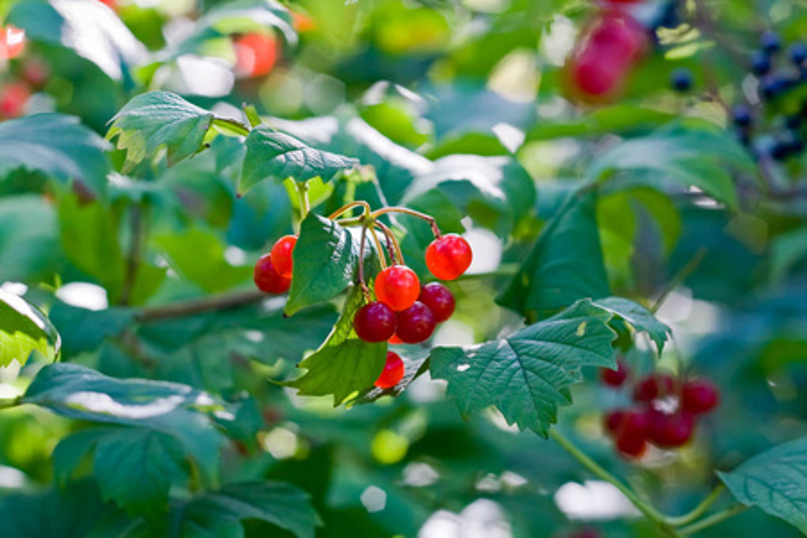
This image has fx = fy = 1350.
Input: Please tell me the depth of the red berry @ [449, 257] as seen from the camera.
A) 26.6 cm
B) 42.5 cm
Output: A
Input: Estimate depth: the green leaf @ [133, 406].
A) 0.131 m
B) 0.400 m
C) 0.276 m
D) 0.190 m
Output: C
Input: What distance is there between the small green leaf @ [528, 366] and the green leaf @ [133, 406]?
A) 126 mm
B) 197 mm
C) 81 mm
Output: C
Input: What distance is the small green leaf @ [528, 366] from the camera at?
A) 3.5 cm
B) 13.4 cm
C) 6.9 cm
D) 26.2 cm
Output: D
